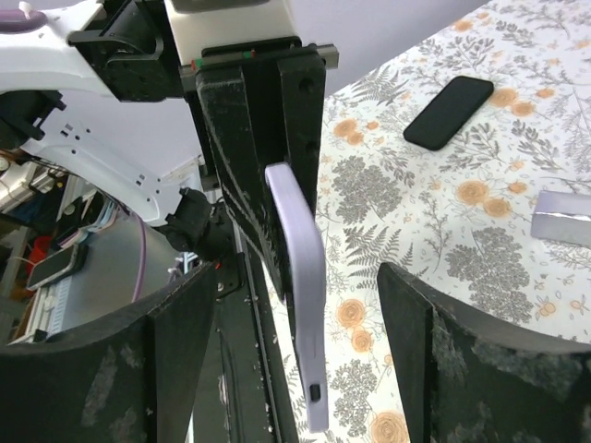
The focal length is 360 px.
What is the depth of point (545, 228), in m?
0.41
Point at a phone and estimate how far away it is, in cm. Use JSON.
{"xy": [464, 94], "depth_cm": 58.6}
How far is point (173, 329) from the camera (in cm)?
10.0
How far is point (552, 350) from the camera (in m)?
0.06
